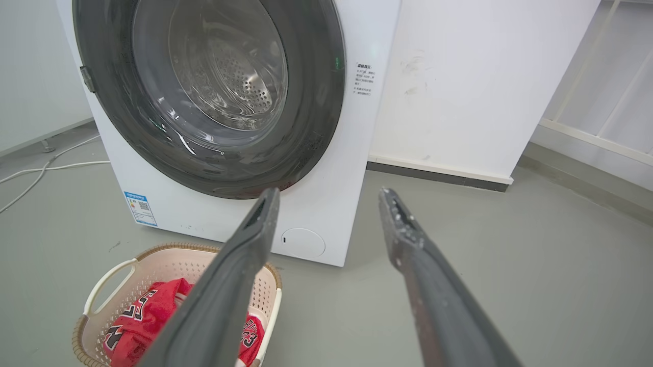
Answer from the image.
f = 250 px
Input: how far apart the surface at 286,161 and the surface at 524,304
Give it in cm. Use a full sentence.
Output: The direct distance between the surface at 286,161 and the surface at 524,304 works out to 72.5 centimeters.
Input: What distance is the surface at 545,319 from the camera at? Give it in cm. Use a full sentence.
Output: From where the picture was taken, the surface at 545,319 is about 61.5 centimeters away.
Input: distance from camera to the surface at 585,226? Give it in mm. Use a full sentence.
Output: The depth of the surface at 585,226 is 947 millimeters.
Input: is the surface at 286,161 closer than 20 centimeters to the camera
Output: no
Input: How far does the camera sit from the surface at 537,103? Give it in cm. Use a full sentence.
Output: The camera sees the surface at 537,103 at a depth of 90.1 centimeters.
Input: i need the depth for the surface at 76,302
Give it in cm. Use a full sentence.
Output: The surface at 76,302 lies at roughly 55.1 centimeters from the camera.
